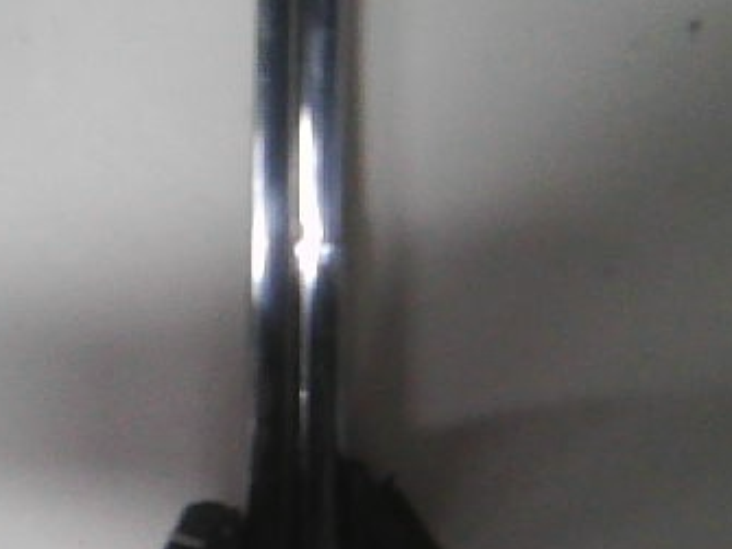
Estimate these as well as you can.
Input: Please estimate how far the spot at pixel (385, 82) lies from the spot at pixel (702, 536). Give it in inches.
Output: 2.4in
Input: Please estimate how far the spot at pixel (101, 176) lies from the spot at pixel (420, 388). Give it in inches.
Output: 1.7in
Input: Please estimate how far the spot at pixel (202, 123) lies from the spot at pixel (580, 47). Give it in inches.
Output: 1.5in
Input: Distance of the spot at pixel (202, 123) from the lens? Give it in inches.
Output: 4.4in
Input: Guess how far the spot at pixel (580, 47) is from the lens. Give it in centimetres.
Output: 10.8cm
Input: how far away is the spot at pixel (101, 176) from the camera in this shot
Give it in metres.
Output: 0.115m
